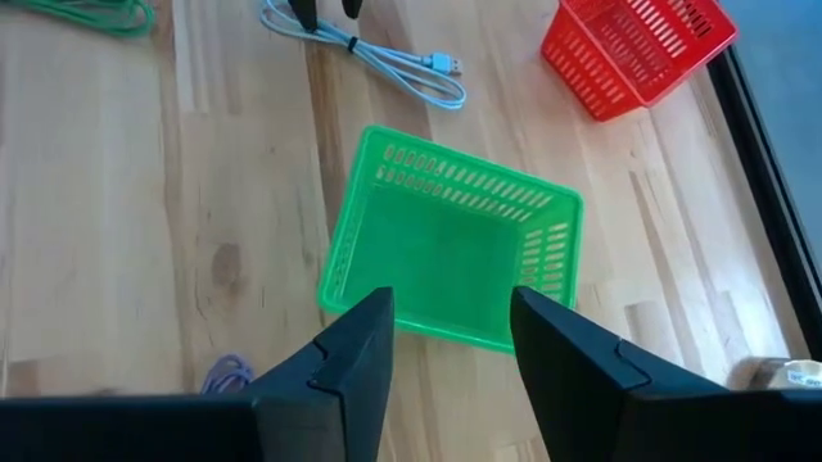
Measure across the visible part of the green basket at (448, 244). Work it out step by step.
Physical span ≈ 11.4 cm
Edges: (435, 337), (483, 160)
Apparent span = √((483 − 435)² + (337 − 160)²) = 183 px
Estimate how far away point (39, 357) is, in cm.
22.2
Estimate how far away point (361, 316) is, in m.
0.086
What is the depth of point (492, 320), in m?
0.296
